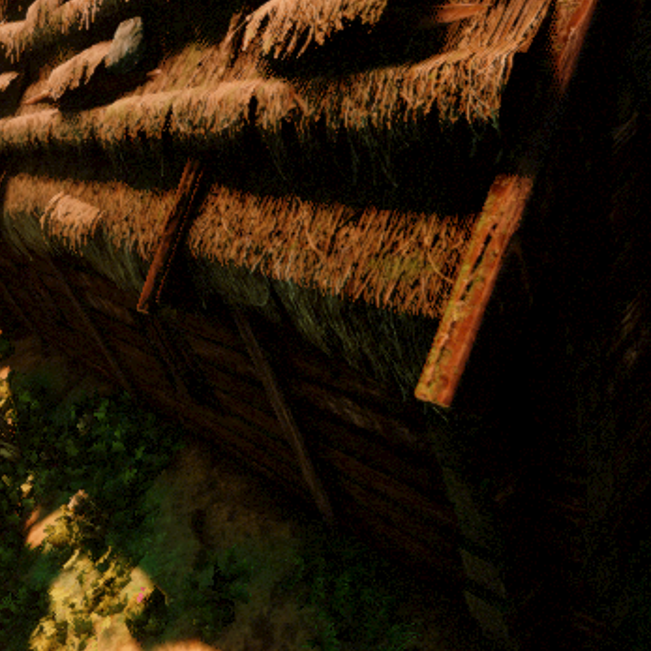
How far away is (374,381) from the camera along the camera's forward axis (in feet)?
12.8

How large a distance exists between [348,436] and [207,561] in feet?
8.37

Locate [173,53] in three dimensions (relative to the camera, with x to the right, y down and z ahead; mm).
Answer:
(-1110, -1952, 4297)

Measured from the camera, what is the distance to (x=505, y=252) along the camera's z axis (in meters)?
2.28

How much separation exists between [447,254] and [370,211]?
0.48 metres

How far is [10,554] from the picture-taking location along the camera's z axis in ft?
24.7

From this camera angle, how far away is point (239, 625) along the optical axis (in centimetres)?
539

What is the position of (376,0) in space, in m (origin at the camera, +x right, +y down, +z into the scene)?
(0.20, -1.40, 2.73)

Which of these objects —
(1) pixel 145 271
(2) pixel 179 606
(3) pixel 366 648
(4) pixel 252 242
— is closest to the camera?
(4) pixel 252 242

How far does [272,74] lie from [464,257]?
1696mm

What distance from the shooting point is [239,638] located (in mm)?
5282

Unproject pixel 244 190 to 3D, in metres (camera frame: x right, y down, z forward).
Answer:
(-0.48, -0.77, 3.46)

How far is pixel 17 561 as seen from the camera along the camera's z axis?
7570mm

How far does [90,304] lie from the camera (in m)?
7.39

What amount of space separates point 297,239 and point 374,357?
72cm

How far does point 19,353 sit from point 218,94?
33.4 ft

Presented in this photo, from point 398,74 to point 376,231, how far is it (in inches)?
25.7

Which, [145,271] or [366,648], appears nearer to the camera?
[145,271]

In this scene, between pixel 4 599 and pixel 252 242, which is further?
pixel 4 599

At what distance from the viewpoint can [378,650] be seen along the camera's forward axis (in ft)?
16.3

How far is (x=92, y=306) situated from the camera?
7383 millimetres

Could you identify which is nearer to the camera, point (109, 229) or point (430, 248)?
point (430, 248)

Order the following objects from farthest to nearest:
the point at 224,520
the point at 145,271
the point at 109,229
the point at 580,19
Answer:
the point at 224,520 → the point at 109,229 → the point at 145,271 → the point at 580,19
